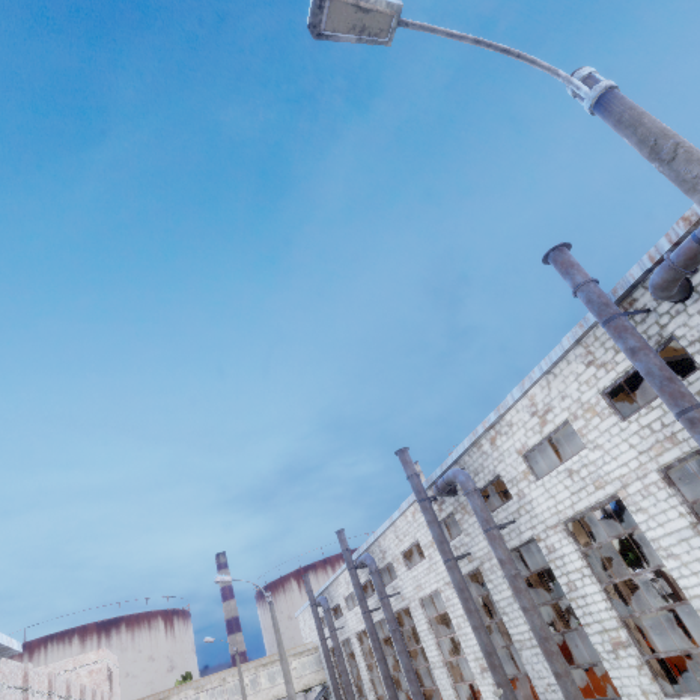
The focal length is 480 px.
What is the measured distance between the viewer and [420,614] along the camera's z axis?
27.9m

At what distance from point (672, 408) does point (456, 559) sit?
43.2 feet

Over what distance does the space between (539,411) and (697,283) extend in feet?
21.9

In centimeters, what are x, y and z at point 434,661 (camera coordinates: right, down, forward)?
(439, 1694, 2715)

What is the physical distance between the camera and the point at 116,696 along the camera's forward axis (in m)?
44.7

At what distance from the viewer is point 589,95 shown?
4674mm

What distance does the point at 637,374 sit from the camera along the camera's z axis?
2148cm

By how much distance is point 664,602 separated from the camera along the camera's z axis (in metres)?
65.0

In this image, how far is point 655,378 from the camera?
12.6m

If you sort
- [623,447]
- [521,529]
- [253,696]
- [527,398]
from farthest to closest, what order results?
1. [253,696]
2. [521,529]
3. [527,398]
4. [623,447]

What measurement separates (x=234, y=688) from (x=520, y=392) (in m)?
71.5

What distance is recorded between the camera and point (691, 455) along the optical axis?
13.5 meters

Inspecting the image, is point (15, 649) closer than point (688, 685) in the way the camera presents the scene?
Yes

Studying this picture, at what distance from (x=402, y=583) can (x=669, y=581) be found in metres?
18.1

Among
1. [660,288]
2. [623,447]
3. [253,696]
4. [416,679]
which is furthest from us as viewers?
[253,696]

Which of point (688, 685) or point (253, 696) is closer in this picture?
point (688, 685)

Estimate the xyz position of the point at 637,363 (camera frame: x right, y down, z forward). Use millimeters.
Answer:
(7113, 332, 12919)

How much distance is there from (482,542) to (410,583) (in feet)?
28.6

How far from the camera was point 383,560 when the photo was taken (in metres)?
31.6

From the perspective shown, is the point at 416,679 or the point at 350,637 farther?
the point at 350,637

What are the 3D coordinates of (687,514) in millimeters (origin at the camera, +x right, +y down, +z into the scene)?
(8706, 4287, 13684)

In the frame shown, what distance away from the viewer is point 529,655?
65.9 ft

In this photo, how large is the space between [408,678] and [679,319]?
960 inches
